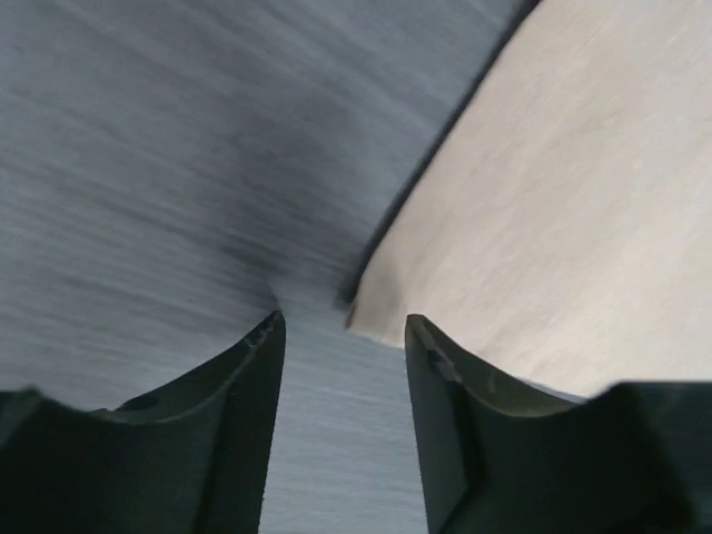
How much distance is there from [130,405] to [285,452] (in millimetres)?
120

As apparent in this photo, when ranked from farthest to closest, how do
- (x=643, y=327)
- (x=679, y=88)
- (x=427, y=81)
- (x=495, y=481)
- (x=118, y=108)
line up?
(x=643, y=327)
(x=679, y=88)
(x=427, y=81)
(x=118, y=108)
(x=495, y=481)

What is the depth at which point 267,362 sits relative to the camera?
0.118 m

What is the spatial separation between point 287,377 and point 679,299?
0.195m

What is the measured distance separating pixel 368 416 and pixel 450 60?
139 mm

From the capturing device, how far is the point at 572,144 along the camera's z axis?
0.154 m

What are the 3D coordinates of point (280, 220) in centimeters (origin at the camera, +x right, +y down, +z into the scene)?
(-2.3, -1.5, 13.5)

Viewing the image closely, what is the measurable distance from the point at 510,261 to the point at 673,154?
7.8cm

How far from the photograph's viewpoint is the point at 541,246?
0.172 meters

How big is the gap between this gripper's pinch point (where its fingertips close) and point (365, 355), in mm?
27

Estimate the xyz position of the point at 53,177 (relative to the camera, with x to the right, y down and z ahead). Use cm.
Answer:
(-7.8, -2.4, 11.1)

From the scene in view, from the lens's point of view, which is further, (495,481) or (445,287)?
(445,287)

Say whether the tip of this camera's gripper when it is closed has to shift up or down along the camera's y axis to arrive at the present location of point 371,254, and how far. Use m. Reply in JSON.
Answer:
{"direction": "up", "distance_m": 0.023}

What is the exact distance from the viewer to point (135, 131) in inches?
4.41

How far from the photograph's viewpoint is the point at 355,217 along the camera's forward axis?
142 millimetres

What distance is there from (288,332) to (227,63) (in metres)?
0.087

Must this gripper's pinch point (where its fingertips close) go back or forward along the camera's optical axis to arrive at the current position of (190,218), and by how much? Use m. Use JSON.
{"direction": "back", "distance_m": 0.023}

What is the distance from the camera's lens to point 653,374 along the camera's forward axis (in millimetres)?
239

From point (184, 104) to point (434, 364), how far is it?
0.091 m

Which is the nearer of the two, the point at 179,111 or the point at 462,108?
the point at 179,111

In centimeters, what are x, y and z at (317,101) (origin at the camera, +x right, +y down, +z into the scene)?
(-1.1, -4.7, 12.2)

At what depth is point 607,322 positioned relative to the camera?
0.676 ft

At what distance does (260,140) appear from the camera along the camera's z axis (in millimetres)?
122

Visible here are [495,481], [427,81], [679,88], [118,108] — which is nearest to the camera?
[495,481]

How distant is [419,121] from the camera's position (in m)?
0.134

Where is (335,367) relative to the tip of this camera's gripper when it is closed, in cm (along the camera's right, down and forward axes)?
(-0.5, 2.0, 1.9)
